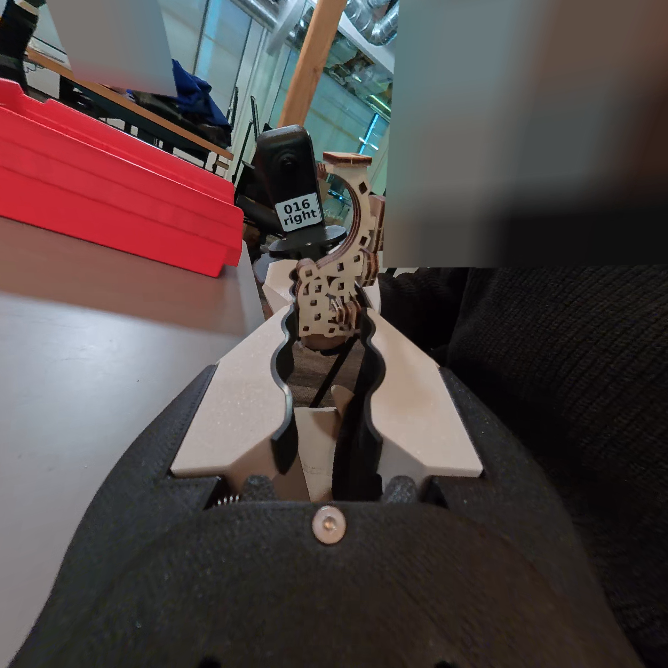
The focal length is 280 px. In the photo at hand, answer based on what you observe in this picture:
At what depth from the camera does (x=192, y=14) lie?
15.163 ft

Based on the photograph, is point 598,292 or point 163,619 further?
point 598,292

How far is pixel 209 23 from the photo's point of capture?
4711 mm

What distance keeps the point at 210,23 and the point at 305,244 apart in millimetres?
7126

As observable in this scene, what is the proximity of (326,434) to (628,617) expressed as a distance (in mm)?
262

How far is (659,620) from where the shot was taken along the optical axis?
12.7 centimetres

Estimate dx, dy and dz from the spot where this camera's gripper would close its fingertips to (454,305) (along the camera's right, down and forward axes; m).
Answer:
(0.158, -0.022, 0.214)

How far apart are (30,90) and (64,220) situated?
205.90 inches

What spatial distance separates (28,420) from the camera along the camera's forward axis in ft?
0.493

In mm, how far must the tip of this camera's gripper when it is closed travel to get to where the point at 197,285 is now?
269

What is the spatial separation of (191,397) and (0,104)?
1.755 feet

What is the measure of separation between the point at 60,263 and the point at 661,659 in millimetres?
483

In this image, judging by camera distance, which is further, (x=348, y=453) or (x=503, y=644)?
(x=348, y=453)

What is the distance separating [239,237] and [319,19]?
9.156ft

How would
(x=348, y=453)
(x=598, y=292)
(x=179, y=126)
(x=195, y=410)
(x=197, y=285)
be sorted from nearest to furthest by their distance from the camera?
(x=195, y=410)
(x=598, y=292)
(x=348, y=453)
(x=197, y=285)
(x=179, y=126)

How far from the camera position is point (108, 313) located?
0.244 metres

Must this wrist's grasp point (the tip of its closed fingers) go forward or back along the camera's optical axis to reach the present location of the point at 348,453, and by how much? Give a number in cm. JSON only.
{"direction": "forward", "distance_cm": 13.7}

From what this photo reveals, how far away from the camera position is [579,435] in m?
0.179

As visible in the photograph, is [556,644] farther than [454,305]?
No

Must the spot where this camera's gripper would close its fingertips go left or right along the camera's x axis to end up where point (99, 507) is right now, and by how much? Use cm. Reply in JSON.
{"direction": "left", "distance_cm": 4.7}

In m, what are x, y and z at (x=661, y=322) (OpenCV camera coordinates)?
(0.176, -0.006, 0.151)

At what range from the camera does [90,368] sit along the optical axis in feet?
0.633

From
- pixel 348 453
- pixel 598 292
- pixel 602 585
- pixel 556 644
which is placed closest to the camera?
pixel 556 644

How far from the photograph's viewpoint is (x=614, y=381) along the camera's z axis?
16.4 centimetres

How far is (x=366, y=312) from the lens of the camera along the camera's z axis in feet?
0.410

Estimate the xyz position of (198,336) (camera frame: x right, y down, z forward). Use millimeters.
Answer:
(-131, 3, 272)

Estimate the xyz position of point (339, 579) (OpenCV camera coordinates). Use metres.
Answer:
(0.001, 0.038, 0.044)
